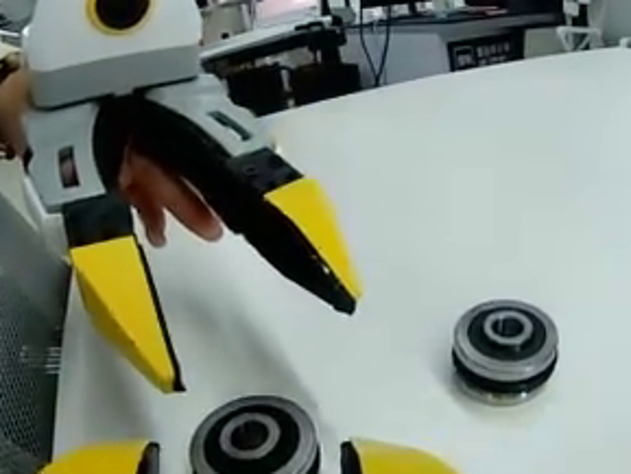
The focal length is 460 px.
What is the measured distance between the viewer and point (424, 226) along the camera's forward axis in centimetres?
28.2

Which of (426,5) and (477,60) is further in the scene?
(426,5)

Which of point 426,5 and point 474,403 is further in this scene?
point 426,5

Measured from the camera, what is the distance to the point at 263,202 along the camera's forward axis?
152 millimetres

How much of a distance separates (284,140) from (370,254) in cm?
27.4

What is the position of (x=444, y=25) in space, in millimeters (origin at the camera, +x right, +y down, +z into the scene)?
(636, -975, 1955)

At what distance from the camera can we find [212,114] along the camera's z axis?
0.177m

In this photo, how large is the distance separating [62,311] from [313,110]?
44.8 centimetres

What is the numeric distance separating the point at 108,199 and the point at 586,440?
0.601 feet

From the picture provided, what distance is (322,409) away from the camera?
0.167 meters

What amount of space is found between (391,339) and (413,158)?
0.232 m

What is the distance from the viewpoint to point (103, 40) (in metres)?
0.155

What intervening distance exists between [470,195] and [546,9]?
248.1cm

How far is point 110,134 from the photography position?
7.28 inches

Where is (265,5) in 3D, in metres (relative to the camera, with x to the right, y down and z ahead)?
(-0.090, -0.481, 0.872)

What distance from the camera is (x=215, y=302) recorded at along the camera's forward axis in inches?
9.54

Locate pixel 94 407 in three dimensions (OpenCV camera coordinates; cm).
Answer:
(-9.5, 7.7, 17.7)

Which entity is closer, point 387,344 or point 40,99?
point 40,99

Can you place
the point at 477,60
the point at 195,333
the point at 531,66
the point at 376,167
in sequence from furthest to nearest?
the point at 477,60 → the point at 531,66 → the point at 376,167 → the point at 195,333

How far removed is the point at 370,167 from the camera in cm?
38.7

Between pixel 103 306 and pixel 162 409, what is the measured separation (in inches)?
3.08

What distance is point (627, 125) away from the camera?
0.394 metres

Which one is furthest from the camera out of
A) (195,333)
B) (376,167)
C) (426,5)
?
(426,5)
